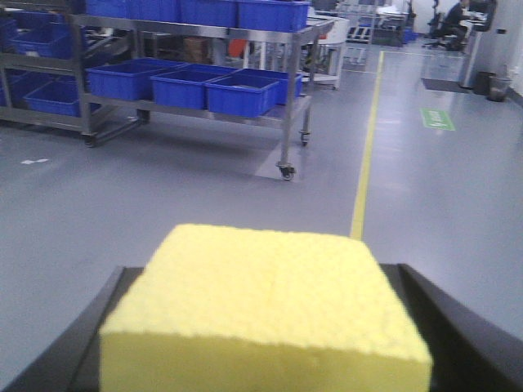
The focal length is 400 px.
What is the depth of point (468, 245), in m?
1.927
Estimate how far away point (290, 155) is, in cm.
286.7
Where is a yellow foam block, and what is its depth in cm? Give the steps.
Pixel: (270, 302)
Edges: (116, 307), (404, 307)
Size in pixels = 404 - 116 = 288 px
True size ≈ 5.9 cm
Depth = focal length × true size / size in pixels = 400 × 5.9 / 288 = 8.2 cm
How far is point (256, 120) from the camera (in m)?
2.442
